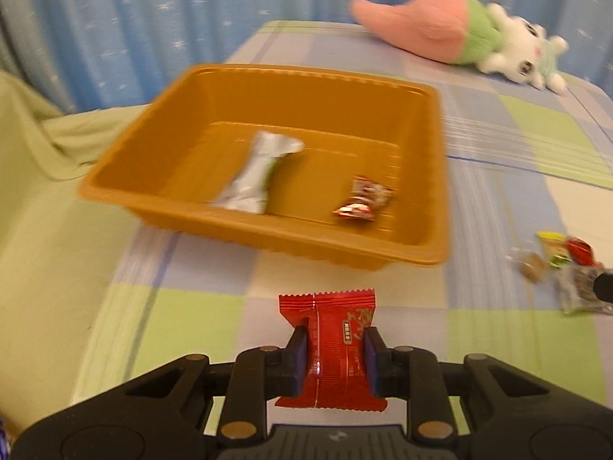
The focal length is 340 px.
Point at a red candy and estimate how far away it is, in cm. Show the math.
Position in the image: (335, 317)
Opposite edges: (331, 407), (334, 292)
Size in pixels = √((334 - 331)² + (407 - 292)²) = 115 px
Real size ≈ 5.4 cm
Depth = focal length × real size / size in pixels = 340 × 5.4 / 115 = 16.0 cm
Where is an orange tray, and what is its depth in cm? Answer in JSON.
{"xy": [372, 127], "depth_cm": 33.3}
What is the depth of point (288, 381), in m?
0.10
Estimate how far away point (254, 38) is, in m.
0.52
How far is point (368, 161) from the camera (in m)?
0.32
